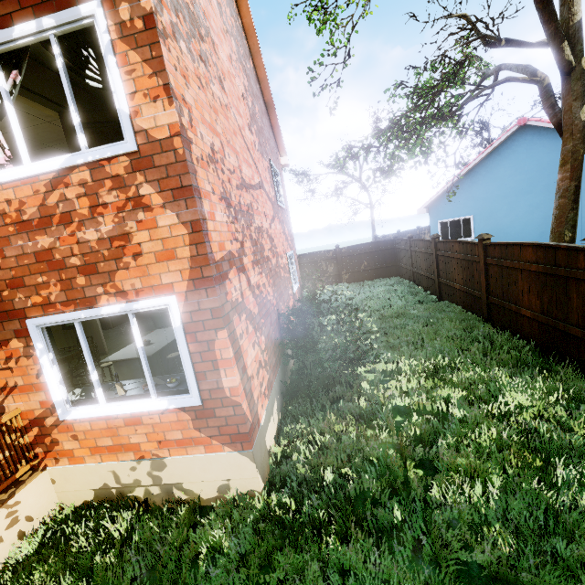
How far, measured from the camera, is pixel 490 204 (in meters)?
16.0

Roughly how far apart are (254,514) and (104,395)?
2525mm

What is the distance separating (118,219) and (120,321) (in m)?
12.7

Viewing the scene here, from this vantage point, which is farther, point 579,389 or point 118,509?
point 579,389

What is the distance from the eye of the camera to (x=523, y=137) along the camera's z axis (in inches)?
563

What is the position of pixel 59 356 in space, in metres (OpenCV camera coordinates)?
(-6.90, 1.89, 8.68)

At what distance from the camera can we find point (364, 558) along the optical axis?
9.76 ft

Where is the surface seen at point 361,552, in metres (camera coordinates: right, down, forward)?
(0.69, 2.61, 2.94)

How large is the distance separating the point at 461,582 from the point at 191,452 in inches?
121

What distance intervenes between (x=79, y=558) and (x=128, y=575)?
2.18 ft

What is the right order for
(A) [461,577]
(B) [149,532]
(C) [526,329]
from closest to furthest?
(A) [461,577] < (B) [149,532] < (C) [526,329]

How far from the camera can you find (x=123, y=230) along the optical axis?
131 inches

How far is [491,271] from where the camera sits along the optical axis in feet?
24.6

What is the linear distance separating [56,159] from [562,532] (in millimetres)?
6453

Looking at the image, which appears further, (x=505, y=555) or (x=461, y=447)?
(x=461, y=447)

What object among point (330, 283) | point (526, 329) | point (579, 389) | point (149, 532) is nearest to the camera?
point (149, 532)

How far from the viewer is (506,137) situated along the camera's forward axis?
14.7 meters

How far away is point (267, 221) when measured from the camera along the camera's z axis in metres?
7.21

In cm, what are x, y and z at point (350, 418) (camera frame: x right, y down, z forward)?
(104, 225, 523)

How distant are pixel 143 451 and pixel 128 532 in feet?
2.84

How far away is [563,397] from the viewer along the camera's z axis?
4.67m

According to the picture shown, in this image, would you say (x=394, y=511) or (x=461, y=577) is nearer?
(x=461, y=577)

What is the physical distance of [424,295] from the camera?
11914 mm
